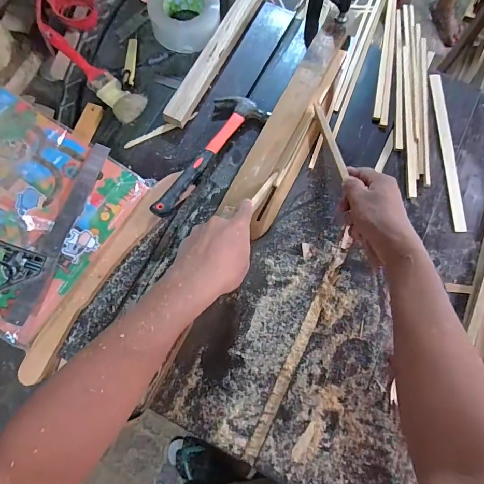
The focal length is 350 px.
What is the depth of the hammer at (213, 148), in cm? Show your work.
Opposite edges: (150, 208), (256, 105)
Real size parallel to the image plane: about 25.2 cm
Size in pixels = sqrt((256 - 150)^2 + (208 - 105)^2) = 148 px
Depth = focal length * real size / size in pixels = 350 * 25.2 / 148 = 59.6 cm
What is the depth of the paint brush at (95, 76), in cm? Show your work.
Opposite edges: (42, 25), (147, 103)
Real size parallel to the image plane: about 22.7 cm
Size in pixels = sqrt((147 - 42)^2 + (103 - 25)^2) = 131 px
Depth = focal length * real size / size in pixels = 350 * 22.7 / 131 = 60.6 cm
